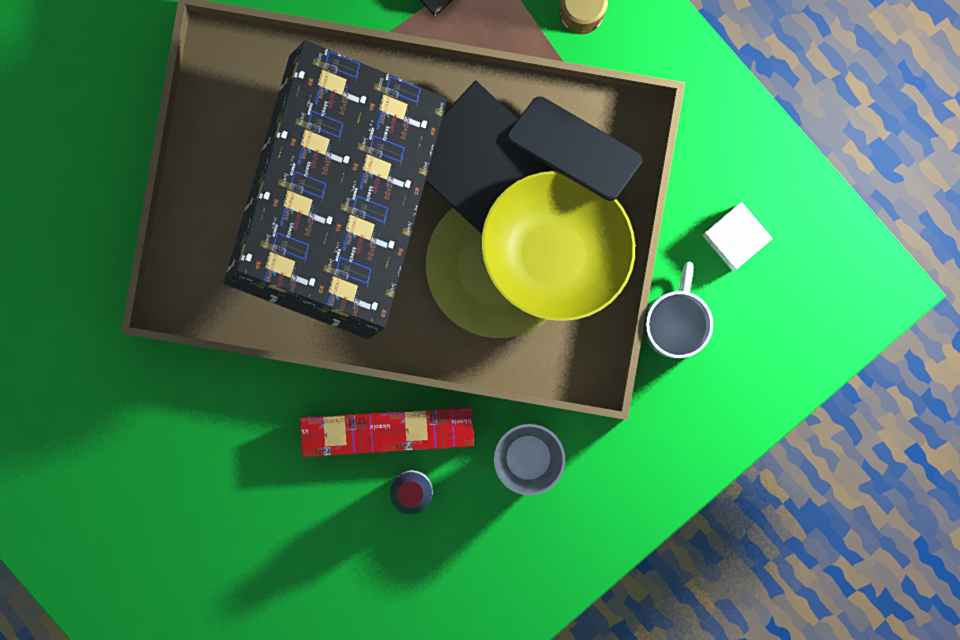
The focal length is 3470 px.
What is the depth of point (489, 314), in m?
4.113
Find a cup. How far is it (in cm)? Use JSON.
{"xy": [529, 459], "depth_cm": 411.8}
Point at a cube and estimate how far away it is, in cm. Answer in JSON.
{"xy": [737, 236], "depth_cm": 407.0}
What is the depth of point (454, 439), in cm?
408.1
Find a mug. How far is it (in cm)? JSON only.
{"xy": [679, 321], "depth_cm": 412.1}
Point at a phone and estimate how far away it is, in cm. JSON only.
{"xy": [575, 148], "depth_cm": 405.9}
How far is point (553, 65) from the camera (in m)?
4.054
